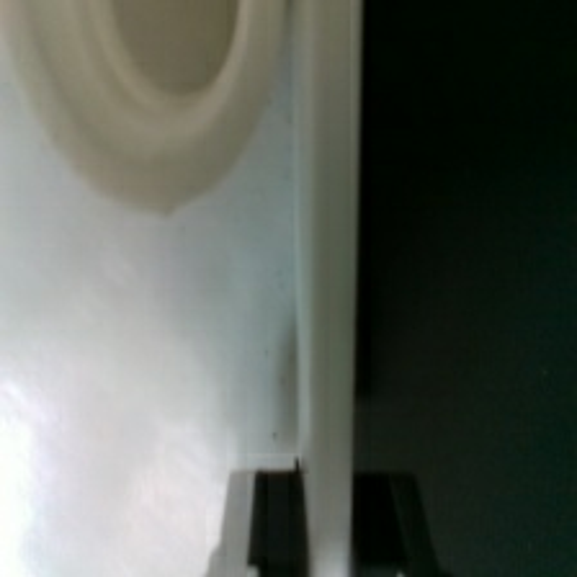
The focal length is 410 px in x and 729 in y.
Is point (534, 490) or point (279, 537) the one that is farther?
point (534, 490)

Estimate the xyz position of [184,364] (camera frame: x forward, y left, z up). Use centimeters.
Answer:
(8.8, 2.4, -1.0)

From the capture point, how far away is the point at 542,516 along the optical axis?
0.137 metres

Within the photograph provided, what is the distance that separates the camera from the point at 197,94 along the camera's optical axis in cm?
7.9

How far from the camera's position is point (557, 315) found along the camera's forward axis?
0.122 metres

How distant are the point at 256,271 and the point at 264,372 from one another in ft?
0.043

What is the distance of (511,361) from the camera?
0.125 m

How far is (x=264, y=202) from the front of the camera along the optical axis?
8.3 centimetres

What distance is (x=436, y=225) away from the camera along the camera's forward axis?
0.115 m

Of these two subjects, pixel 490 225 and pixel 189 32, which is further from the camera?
pixel 490 225

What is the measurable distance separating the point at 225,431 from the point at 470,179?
0.076 m

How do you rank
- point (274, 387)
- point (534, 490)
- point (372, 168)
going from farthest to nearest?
point (534, 490), point (372, 168), point (274, 387)

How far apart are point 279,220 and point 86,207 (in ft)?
0.126

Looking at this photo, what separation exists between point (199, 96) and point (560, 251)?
0.105 m

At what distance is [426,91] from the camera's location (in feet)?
0.355

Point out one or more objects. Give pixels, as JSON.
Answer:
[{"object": "round socket", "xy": [155, 91]}]

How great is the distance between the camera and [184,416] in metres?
0.091

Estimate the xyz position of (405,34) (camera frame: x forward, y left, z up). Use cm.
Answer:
(10.5, -2.9, 3.6)
